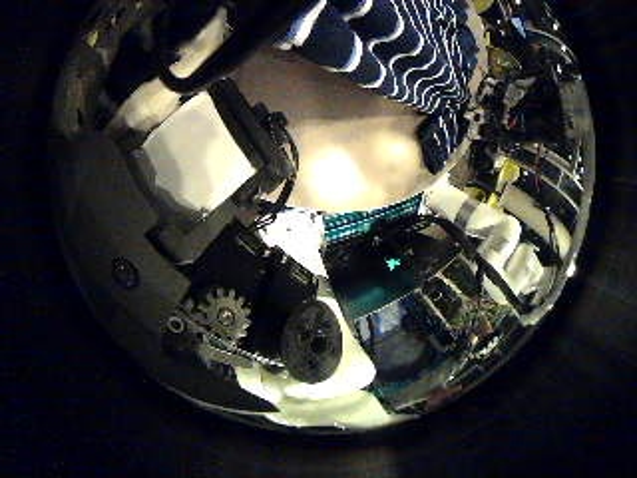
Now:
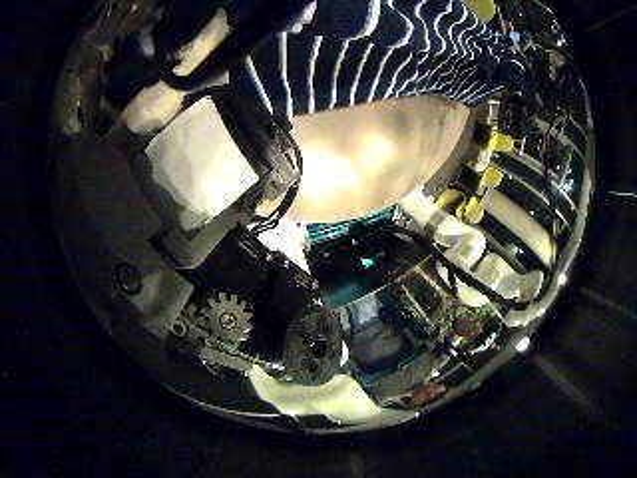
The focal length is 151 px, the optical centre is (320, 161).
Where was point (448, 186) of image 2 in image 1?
[467, 184]
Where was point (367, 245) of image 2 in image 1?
[391, 244]
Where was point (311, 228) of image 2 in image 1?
[327, 226]
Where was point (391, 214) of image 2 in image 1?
[416, 207]
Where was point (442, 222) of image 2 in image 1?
[473, 212]
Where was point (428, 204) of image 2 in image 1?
[456, 192]
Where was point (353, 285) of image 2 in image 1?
[376, 290]
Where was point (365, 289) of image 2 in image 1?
[390, 294]
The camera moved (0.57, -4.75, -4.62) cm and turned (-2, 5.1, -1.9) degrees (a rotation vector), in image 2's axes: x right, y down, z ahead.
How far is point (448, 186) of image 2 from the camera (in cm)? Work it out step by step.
Match in image 1: (467, 184)
Lens distortion: too large to triangulate
Depth by eye ≈ 217.2 cm
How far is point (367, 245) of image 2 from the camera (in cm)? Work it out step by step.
Match in image 1: (391, 244)
Lens distortion: too large to triangulate
Depth by eye ≈ 39.9 cm
